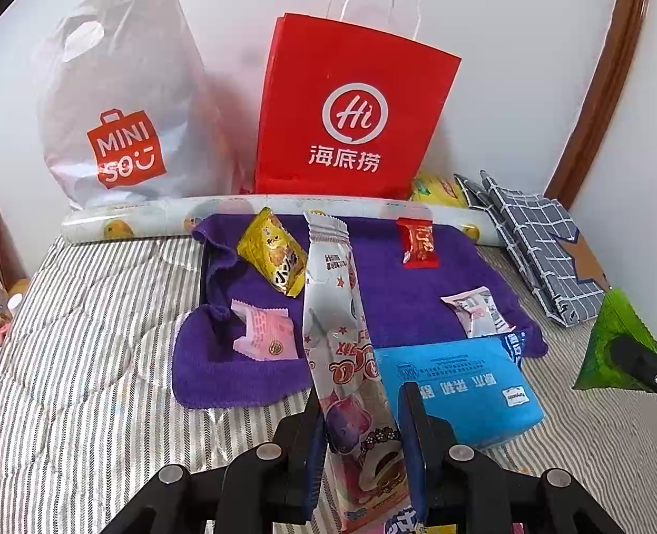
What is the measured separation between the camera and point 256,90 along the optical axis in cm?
43.9

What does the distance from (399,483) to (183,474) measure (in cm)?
7.8

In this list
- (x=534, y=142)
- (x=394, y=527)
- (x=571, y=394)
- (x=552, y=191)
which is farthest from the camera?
(x=552, y=191)

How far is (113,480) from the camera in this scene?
0.15m

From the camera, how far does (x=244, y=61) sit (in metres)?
0.41

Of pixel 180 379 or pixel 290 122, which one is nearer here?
pixel 180 379

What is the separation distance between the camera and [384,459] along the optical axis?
0.09 metres

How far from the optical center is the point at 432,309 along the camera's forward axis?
340 mm

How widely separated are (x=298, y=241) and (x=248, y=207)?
0.237ft

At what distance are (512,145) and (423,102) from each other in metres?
0.34

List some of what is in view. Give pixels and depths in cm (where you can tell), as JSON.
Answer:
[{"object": "yellow packet", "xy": [275, 261], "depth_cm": 31.0}, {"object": "bed", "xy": [85, 350]}, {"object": "grey plastic bag", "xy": [122, 103], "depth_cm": 26.0}, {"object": "purple towel", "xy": [412, 292], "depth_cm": 35.9}, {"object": "red paper bag", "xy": [354, 118], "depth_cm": 38.5}, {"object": "blue tissue pack", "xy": [459, 387], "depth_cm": 19.4}]

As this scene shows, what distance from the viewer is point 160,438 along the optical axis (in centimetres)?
18.6

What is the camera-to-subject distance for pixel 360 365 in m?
0.10

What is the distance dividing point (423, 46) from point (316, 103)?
0.501ft

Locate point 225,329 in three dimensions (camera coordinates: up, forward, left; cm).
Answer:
(-5.0, 25.9, 8.7)

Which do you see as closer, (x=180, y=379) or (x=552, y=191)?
(x=180, y=379)

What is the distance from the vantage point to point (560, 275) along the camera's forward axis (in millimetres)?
427

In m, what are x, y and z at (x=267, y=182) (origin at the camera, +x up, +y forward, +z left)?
(0.114, 0.423, 0.083)
